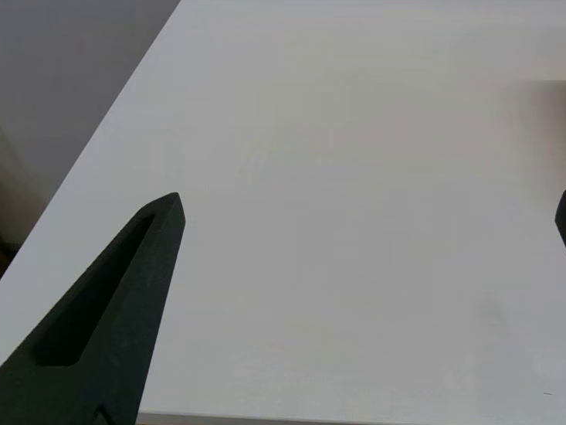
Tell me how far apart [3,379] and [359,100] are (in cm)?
43.7

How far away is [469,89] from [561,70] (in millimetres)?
111

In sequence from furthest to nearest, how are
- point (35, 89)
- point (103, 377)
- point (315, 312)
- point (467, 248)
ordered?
point (35, 89), point (467, 248), point (315, 312), point (103, 377)

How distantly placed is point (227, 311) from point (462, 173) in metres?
0.22

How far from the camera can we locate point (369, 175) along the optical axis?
1.320 feet

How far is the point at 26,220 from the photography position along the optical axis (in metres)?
1.15

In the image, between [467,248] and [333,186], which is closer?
[467,248]

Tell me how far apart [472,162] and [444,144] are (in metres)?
0.03

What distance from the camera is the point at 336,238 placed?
0.36 m

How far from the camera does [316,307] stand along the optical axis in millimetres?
319

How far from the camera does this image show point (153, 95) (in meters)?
0.50

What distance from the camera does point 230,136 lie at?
0.45 metres

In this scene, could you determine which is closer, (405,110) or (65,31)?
(405,110)

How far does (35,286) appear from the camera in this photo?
347 mm

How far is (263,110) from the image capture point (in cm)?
47.4

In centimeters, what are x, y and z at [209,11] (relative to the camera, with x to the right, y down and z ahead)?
(-8.6, -24.2, 62.3)

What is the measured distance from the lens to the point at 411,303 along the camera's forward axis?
1.032 ft

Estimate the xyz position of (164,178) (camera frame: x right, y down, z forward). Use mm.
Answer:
(-93, -27, 415)

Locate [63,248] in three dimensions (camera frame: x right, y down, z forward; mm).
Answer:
(-153, 26, 369)

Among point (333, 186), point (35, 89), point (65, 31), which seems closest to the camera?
point (333, 186)

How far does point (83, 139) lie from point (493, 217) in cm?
76.5

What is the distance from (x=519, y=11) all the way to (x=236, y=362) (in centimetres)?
54.9

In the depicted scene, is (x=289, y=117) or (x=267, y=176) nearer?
(x=267, y=176)
